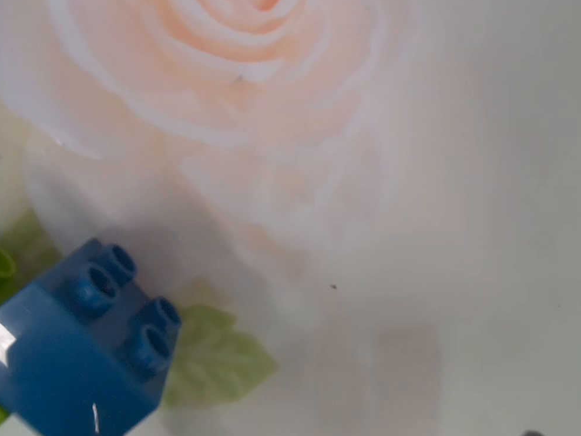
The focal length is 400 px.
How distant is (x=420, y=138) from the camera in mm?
114

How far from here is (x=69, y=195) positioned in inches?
4.02

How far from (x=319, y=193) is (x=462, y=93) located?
5.1 centimetres

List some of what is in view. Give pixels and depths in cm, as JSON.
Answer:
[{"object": "dark-blue brick", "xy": [61, 361], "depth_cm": 7.8}]

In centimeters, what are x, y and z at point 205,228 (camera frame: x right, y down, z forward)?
(-2.2, 0.3, 10.9)

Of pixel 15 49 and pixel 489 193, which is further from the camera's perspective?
pixel 489 193

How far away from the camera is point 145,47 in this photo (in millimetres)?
99

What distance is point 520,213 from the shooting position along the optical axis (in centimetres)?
12.4

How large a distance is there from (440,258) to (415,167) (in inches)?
1.13

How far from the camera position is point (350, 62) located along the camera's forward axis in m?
0.11

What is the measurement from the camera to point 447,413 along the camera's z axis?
0.13 metres

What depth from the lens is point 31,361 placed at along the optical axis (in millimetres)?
78

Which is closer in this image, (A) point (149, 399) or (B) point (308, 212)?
(A) point (149, 399)

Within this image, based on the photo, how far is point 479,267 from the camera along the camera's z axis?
125 mm

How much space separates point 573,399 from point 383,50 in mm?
141

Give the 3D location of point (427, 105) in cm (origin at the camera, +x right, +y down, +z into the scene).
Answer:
(4.1, -3.1, 11.3)

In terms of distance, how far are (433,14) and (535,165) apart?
2.21 inches
